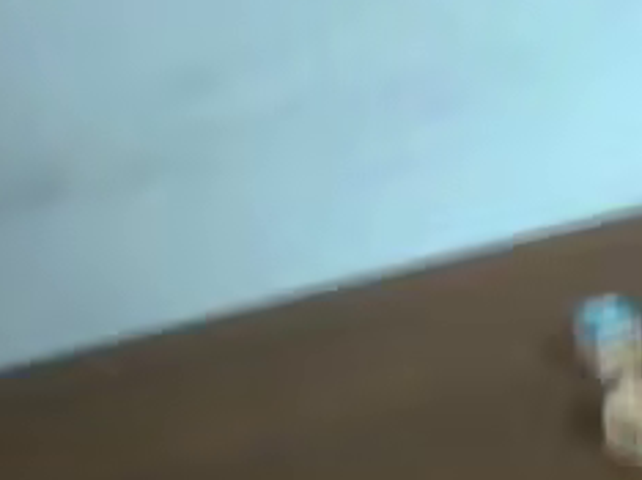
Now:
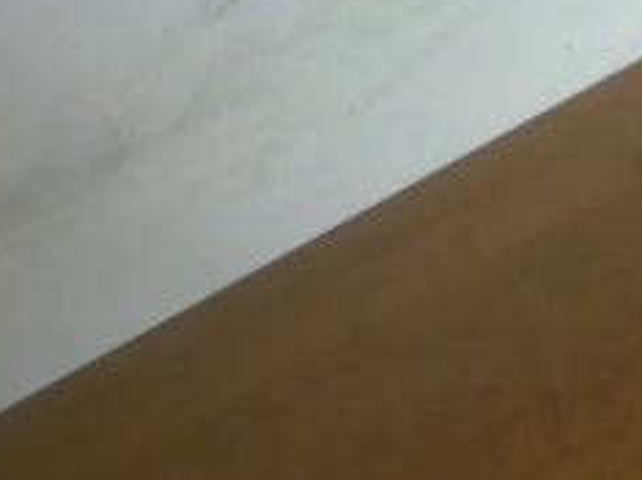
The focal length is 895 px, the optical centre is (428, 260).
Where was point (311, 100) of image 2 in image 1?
[251, 191]
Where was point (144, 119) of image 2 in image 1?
[80, 167]
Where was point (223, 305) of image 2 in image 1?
[109, 362]
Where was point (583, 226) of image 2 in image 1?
[482, 403]
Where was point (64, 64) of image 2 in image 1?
[15, 96]
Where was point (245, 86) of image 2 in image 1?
[192, 163]
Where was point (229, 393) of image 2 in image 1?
[104, 472]
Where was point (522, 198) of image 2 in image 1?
[430, 349]
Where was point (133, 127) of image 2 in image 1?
[67, 172]
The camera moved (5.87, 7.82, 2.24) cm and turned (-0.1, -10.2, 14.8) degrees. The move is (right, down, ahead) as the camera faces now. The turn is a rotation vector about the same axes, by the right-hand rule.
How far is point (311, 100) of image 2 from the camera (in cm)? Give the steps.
In image 1: (251, 191)
Lens distortion: small
Corrected for the turn = (251, 191) rotated by (0.1, 10.2, -14.8) degrees = (399, 217)
Disparity in y = 217 - 100 = 117 px
Pixels from centre = 217 - 260 = -43 px
Depth = (focal length * move down - pixels from centre * move ahead) / disparity = (895 * 7.82 - (-43) * 2.24) / 117 = (6998.9 - (-96.32)) / 117 = 7095.22 / 117 = 60.6 cm
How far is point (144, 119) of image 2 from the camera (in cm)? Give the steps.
In image 1: (80, 167)
Lens distortion: small
Corrected for the turn = (80, 167) rotated by (0.1, 10.2, -14.8) degrees = (240, 238)
Disparity in y = 238 - 119 = 119 px
Pixels from centre = 238 - 260 = -22 px
Depth = (focal length * move down - pixels from centre * move ahead) / disparity = (895 * 7.82 - (-22) * 2.24) / 119 = (6998.9 - (-49.28)) / 119 = 7048.18 / 119 = 59.2 cm
